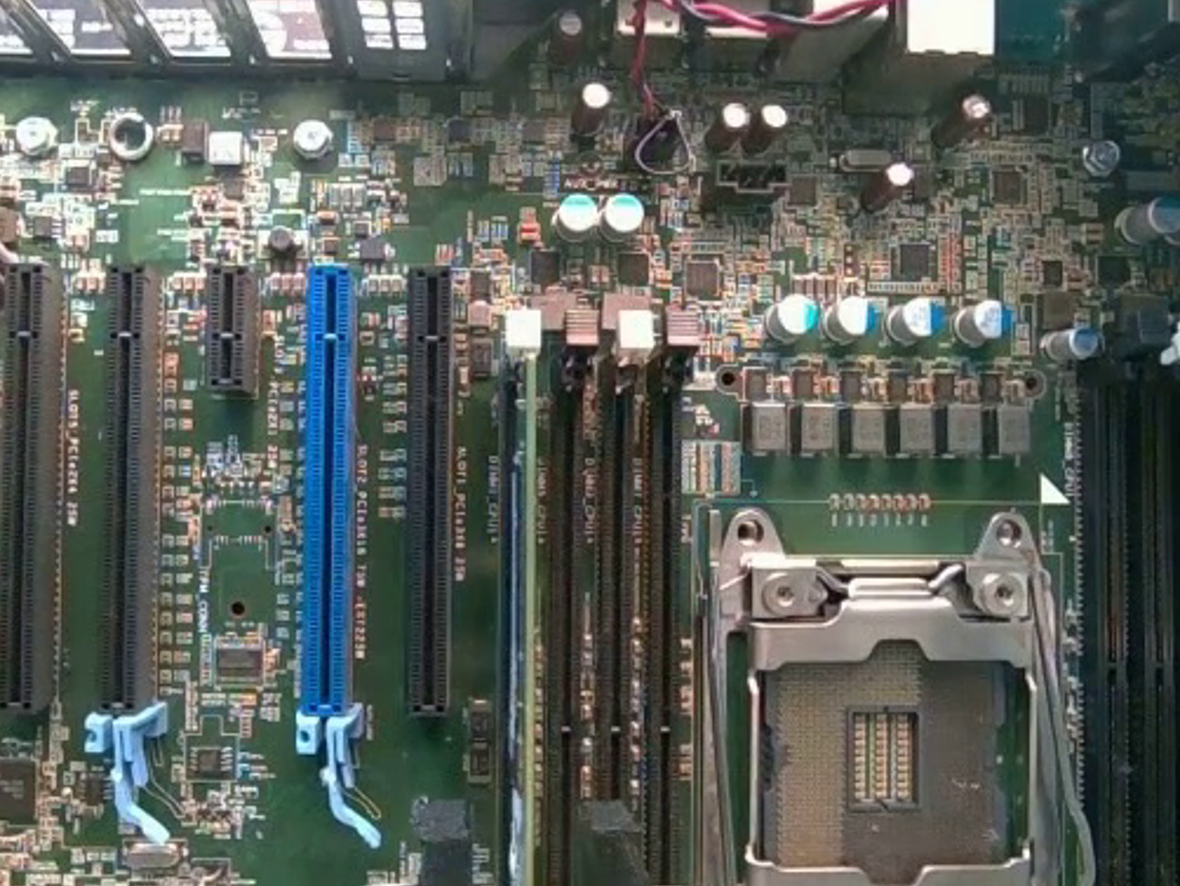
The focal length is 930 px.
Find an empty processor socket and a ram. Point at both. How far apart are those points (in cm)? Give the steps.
Empty processor socket: at (896, 720), depth ≈ 19.4 cm
Ram: at (515, 602), depth ≈ 18.7 cm
Gap in the image plane ≈ 8.5 cm
Depth gap = 19.4 - 18.7 = 0.7 cm
Straight-line distance = sqrt(gap in the image plane^2 + depth gap^2) = sqrt(8.5^2 + 0.7^2) = 8.5 cm
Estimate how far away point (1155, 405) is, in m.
0.195
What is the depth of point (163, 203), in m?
0.196
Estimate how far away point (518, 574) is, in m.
0.184
